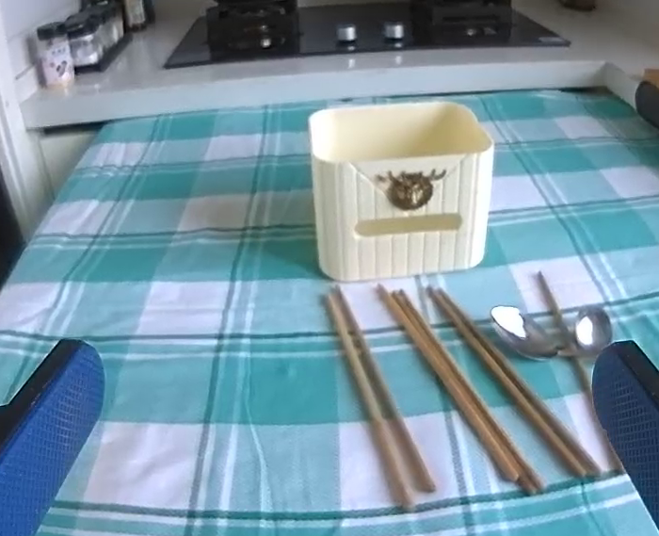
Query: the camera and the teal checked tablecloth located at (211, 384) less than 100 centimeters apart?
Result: yep
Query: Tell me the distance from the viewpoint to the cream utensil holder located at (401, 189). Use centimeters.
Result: 48.9 centimeters
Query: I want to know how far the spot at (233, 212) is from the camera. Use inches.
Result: 26.1 inches
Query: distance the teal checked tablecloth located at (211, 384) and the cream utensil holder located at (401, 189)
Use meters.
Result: 0.226 meters
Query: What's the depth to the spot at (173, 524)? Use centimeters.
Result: 34.7 centimeters
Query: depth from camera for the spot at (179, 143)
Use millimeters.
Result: 827 millimeters
